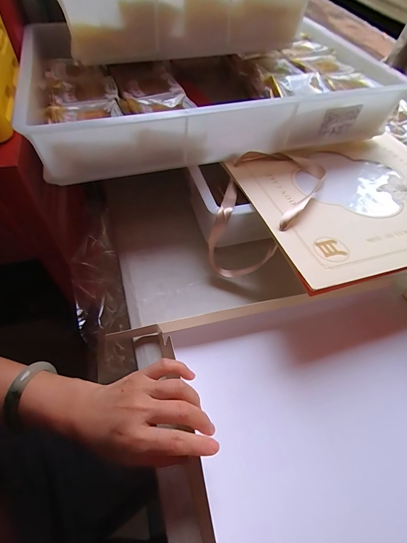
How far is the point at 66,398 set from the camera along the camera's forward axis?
0.28 m

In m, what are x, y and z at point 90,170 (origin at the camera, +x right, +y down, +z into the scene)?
(-0.165, -0.146, 0.418)

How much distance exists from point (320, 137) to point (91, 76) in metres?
0.42

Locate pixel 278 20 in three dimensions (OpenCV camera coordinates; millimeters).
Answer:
(124, -414, 484)

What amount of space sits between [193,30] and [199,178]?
0.841 ft

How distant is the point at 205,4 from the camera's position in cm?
43.9

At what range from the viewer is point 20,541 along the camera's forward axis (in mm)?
324

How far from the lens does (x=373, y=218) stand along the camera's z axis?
0.42 meters

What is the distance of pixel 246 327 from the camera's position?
1.326 ft

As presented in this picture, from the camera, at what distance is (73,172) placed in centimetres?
41.3

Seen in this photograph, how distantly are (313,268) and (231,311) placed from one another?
11.7cm

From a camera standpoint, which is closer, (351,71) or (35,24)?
(351,71)

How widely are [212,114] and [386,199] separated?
11.52 inches

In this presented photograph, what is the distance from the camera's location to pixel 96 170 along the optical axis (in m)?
0.42

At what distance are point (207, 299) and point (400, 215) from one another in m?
0.31

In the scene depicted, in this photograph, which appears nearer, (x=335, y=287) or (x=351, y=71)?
(x=335, y=287)

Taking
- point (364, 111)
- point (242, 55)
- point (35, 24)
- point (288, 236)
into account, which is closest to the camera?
point (288, 236)

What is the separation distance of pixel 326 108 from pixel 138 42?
1.029 feet

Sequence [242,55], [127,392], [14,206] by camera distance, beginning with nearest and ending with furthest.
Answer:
[127,392]
[14,206]
[242,55]

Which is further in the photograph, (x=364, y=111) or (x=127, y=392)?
(x=364, y=111)

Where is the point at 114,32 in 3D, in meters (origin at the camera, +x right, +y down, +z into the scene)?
(-0.134, -0.360, 0.436)

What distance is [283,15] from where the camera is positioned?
478mm

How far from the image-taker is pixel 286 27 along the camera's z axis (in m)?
0.51
